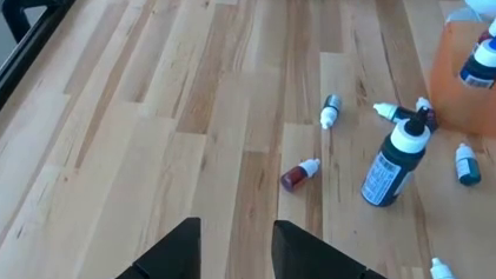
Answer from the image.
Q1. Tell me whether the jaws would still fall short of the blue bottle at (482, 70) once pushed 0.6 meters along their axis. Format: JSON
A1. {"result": false}

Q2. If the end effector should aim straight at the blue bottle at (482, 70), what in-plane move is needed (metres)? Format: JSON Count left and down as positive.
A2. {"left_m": -0.26, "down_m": -0.02}

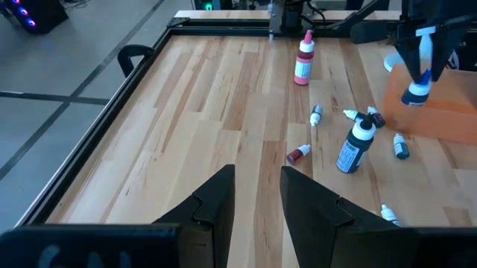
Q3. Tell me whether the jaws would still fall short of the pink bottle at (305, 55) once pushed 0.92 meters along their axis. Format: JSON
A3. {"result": false}

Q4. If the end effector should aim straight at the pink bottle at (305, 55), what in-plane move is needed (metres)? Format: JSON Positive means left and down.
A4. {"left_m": -0.12, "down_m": -0.04}

